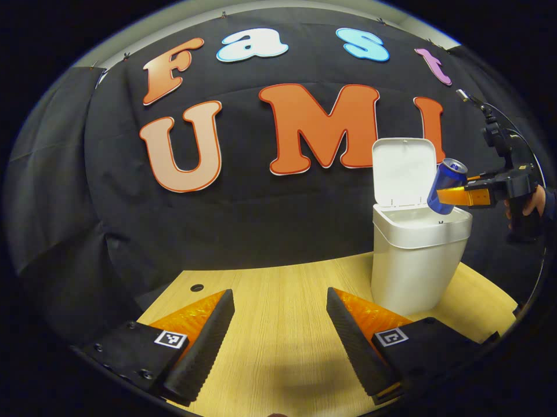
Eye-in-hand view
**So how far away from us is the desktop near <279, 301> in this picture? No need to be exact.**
19 in

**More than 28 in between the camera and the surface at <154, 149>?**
no

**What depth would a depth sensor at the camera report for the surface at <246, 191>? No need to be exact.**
22 in

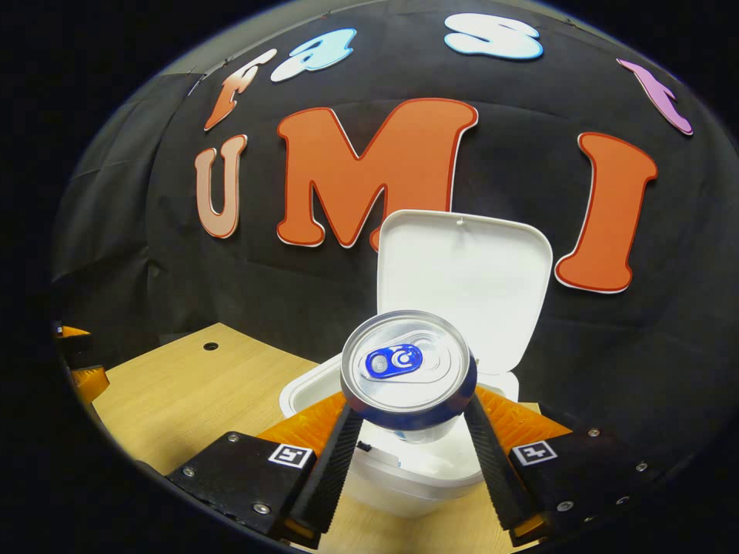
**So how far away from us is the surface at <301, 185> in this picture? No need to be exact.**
15 in

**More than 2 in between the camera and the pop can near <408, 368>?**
yes

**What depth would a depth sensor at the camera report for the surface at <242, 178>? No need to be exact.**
17 in

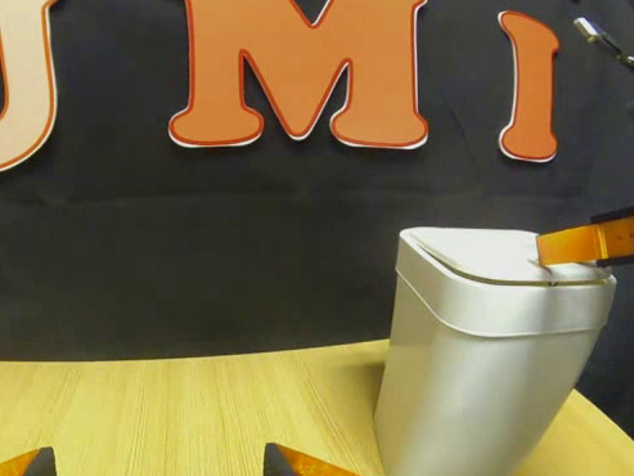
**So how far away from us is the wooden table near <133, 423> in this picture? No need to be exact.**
18 in

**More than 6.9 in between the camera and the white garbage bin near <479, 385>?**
yes

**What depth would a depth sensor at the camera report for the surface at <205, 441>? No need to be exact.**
18 in

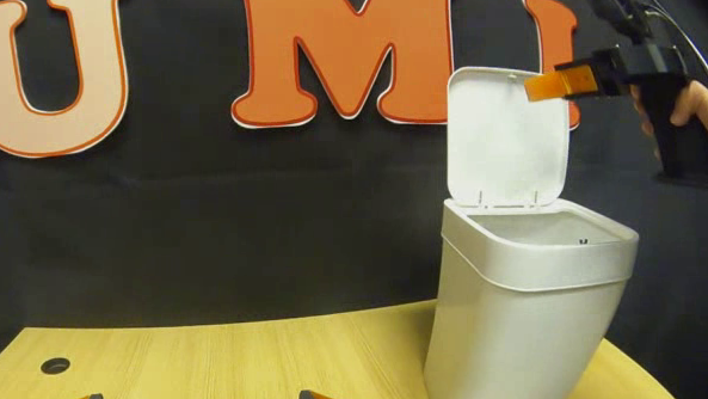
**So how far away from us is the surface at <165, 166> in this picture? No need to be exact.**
19 in

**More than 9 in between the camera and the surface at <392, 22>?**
yes

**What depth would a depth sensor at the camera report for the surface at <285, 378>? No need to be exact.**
19 in

